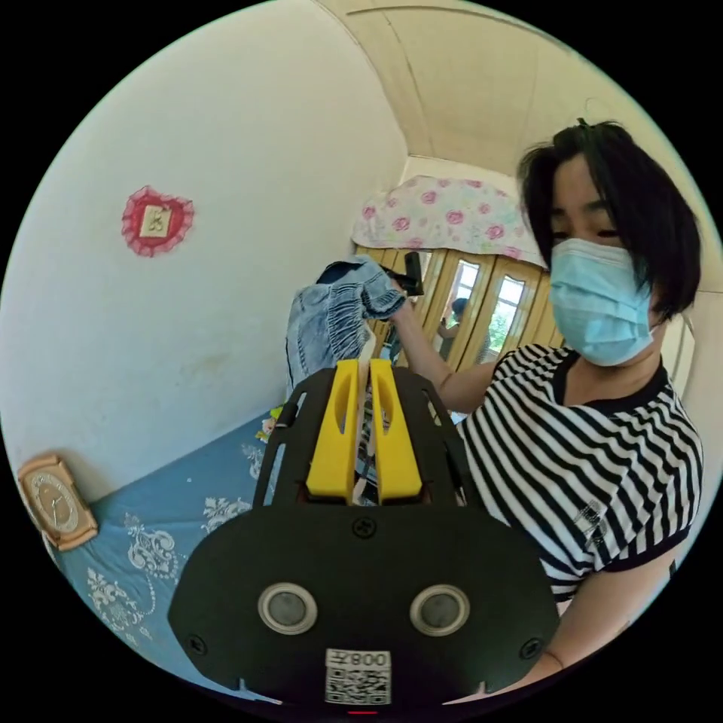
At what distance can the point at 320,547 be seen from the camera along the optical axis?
42mm

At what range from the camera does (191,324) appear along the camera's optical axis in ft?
2.060

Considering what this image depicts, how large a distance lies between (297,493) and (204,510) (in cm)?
98.6

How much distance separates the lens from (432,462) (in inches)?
2.70

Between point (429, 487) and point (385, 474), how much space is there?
1.5 centimetres

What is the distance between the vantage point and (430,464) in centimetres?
6.8

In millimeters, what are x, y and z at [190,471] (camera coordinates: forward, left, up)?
(704, 812, -481)

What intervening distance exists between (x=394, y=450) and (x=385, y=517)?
27 mm

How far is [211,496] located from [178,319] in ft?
2.401

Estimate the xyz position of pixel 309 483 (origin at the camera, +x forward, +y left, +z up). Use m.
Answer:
(0.062, 0.019, -0.038)

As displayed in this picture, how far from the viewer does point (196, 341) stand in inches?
26.51

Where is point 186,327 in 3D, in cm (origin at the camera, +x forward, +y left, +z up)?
(60.8, 66.8, 14.9)

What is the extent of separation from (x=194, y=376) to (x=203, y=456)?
426 mm

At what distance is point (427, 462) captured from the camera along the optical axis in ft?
0.226

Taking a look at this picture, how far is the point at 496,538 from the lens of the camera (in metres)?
0.040

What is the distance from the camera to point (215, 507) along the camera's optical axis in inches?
24.57

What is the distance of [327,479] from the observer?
0.064 m

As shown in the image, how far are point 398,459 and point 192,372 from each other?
96.7 cm
